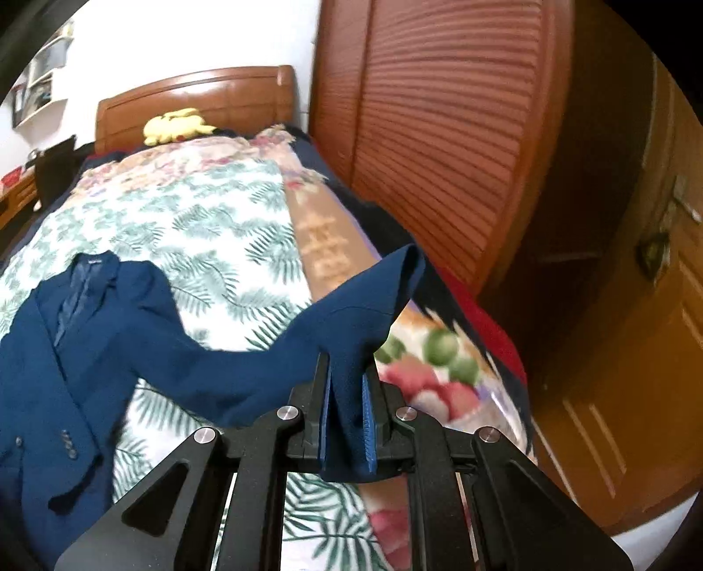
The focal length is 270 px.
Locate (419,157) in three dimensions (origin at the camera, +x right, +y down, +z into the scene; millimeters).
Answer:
(169, -301, 537)

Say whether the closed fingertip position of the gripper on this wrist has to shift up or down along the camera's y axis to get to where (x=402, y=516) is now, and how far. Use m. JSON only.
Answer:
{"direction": "down", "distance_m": 0.159}

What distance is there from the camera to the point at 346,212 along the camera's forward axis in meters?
0.55

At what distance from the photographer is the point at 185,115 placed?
1.18 m

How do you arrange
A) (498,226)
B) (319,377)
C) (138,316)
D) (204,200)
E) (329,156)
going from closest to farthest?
1. (319,377)
2. (138,316)
3. (498,226)
4. (204,200)
5. (329,156)

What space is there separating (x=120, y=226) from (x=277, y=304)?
0.65 metres

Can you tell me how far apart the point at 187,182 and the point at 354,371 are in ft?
3.26

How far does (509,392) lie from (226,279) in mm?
483

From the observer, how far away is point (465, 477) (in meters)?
0.06

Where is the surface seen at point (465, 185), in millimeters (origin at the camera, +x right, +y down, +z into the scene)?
(220, -193, 430)

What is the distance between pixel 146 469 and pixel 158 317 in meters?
0.23

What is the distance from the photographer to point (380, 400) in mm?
85

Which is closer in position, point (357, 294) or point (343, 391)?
point (343, 391)

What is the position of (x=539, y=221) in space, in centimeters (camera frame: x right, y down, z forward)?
(29.8, -10.7, 32.4)

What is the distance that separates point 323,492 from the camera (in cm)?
18.9

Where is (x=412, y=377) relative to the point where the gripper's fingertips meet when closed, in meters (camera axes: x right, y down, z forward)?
(0.078, 0.062, 0.165)

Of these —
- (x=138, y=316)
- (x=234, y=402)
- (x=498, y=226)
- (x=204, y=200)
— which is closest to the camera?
(x=234, y=402)

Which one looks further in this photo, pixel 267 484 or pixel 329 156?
pixel 329 156

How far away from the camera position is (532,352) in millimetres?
656

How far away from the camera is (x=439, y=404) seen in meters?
0.26

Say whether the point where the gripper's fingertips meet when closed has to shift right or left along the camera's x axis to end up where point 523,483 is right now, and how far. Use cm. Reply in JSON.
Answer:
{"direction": "right", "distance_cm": 4.7}

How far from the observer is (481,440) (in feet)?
0.21

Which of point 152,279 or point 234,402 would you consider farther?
point 152,279

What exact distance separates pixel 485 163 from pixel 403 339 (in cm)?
31.9

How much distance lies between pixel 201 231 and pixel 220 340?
1.057 feet

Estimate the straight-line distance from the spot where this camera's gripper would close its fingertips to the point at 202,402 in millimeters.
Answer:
206

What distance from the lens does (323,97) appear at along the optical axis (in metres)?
1.16
